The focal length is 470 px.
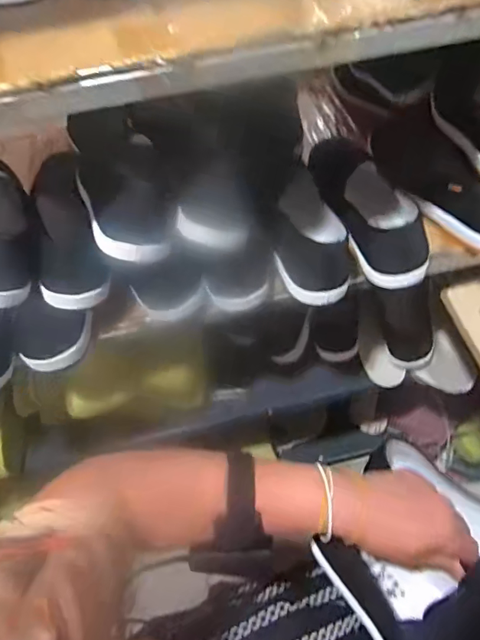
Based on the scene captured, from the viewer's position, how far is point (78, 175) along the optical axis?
55.7 centimetres

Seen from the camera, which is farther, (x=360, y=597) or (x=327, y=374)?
(x=327, y=374)

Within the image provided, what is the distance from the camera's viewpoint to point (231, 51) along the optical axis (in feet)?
1.140

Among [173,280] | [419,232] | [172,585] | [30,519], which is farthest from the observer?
[172,585]

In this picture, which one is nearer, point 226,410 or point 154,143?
point 154,143

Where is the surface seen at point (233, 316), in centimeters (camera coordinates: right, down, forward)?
(-0.8, -0.5, 54.8)

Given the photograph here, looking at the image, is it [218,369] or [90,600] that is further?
[218,369]

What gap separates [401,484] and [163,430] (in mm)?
579

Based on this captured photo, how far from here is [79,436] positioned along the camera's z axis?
2.722 feet

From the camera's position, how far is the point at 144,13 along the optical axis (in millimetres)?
392

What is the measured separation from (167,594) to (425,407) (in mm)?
649

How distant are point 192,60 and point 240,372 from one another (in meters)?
0.591

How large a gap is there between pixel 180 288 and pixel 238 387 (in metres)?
0.327

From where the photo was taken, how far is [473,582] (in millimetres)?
371

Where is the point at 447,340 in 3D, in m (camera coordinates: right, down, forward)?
(0.348, 0.035, 0.790)

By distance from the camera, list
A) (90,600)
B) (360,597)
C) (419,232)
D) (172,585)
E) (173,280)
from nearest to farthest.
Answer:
(90,600) → (360,597) → (419,232) → (173,280) → (172,585)

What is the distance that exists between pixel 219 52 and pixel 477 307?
48.0 centimetres

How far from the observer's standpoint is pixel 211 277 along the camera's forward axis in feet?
1.916

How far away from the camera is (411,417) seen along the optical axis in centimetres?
108.0

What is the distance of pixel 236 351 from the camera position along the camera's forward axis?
0.847m

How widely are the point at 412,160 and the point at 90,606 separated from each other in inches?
24.40

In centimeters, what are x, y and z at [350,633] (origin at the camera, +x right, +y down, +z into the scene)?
(11.3, 32.0, 48.4)

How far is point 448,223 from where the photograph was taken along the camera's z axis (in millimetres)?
581
